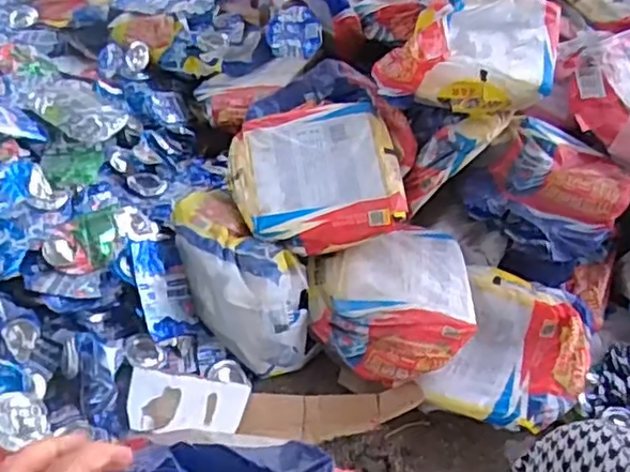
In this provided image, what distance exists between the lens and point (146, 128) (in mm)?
1290

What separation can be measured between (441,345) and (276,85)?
0.613m

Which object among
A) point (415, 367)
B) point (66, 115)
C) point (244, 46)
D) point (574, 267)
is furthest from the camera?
point (244, 46)

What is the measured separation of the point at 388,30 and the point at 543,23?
29.6cm

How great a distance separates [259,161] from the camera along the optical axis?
1064mm

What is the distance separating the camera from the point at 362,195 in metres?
1.032

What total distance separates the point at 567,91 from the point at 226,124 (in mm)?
612

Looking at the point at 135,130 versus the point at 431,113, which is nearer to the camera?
the point at 431,113

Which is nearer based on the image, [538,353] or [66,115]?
[538,353]

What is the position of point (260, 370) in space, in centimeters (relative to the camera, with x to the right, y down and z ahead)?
(-7.7, 19.4, 100.2)

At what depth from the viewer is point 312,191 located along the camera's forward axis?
1041mm

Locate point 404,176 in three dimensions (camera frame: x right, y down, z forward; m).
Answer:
(0.143, -0.095, 1.077)

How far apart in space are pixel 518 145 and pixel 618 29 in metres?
0.361

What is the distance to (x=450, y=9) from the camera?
1.104m

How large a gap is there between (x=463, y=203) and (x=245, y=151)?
1.199 ft

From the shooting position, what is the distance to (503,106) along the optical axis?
1.044 metres

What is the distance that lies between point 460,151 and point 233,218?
36.1 centimetres

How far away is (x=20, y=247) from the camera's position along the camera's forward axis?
101.3 cm

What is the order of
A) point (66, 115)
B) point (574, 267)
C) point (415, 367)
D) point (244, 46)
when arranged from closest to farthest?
point (415, 367) < point (574, 267) < point (66, 115) < point (244, 46)

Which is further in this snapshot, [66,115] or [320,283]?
[66,115]

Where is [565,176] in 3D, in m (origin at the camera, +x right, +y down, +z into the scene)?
(0.391, -0.093, 1.040)

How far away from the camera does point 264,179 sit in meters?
1.049

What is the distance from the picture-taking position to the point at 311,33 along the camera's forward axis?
128.5 cm
